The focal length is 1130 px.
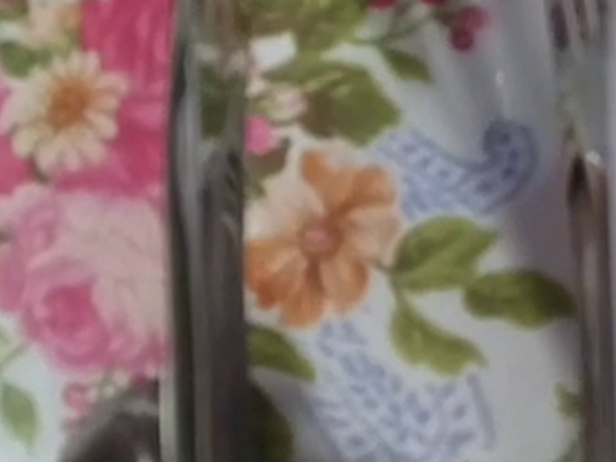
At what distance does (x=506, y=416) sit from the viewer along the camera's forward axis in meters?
0.154

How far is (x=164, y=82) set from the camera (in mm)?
158

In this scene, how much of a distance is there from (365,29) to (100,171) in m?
0.042

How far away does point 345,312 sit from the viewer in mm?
156

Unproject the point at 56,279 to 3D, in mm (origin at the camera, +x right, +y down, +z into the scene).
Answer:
(-36, 7, 160)

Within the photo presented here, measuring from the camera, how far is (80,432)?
0.469 ft

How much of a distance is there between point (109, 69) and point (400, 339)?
2.20 inches

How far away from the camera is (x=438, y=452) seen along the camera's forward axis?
15.6 centimetres

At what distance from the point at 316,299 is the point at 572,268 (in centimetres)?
3.6

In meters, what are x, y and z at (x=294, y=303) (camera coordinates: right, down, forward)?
(-0.002, 0.010, 0.157)

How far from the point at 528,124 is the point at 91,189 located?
62 mm

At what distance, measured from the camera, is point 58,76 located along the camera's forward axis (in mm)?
160

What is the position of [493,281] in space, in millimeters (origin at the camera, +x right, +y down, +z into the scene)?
(26, 7, 154)

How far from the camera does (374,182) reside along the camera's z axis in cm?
15.5

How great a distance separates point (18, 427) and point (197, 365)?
0.250ft

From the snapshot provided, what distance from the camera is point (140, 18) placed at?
0.158m

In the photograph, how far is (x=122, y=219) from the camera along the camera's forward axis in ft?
0.522

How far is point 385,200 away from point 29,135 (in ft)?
0.170
